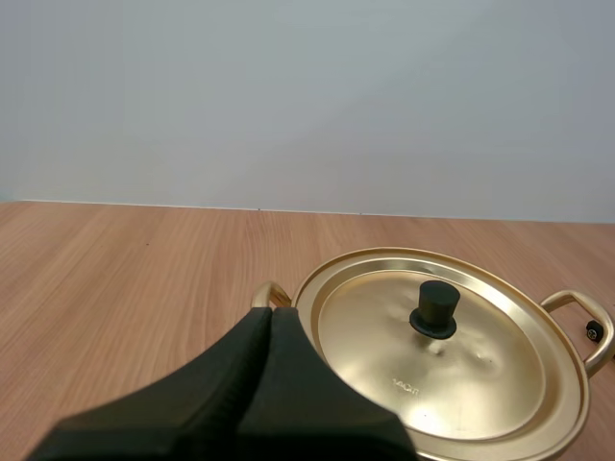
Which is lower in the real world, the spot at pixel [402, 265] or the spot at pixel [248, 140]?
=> the spot at pixel [402, 265]
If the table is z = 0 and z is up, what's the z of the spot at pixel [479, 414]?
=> 6.8 cm
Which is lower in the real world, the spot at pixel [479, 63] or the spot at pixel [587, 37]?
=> the spot at pixel [479, 63]
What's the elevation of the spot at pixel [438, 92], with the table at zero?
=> 16.5 cm
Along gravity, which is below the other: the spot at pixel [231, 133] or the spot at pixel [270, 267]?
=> the spot at pixel [270, 267]
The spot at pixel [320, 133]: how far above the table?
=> 10.6 cm
